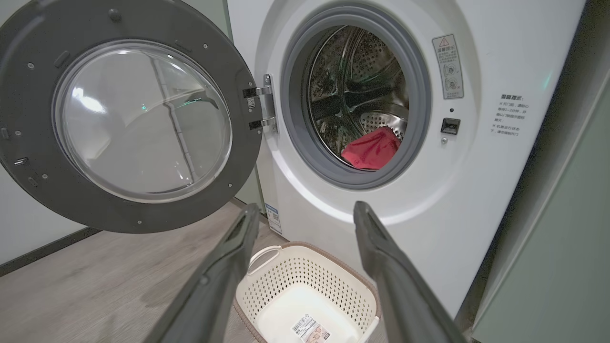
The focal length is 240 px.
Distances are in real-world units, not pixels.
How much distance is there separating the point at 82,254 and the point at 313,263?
916 mm

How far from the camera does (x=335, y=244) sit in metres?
0.611

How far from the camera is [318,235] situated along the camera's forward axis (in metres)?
0.646

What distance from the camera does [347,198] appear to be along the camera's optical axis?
21.09 inches

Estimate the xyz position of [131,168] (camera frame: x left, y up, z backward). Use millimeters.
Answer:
(323, 10, -423)

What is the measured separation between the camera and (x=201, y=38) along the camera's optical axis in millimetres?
417

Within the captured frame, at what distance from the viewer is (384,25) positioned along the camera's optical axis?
0.330m

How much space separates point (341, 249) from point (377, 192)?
214 millimetres

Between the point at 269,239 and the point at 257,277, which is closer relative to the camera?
the point at 257,277

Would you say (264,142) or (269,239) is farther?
(269,239)

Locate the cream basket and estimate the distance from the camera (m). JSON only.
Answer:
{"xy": [305, 295], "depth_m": 0.626}

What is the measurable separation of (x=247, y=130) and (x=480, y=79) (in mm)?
447

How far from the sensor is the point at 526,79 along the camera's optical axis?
0.241m

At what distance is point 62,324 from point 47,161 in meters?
0.568

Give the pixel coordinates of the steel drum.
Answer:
[358, 90]

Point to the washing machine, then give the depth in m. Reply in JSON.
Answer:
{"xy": [476, 200], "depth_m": 0.329}

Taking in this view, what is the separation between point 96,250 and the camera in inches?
34.30

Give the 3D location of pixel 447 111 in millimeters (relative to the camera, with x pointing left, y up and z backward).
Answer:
(-203, 88, -325)

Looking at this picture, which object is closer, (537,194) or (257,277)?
(537,194)

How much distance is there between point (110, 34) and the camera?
13.47 inches
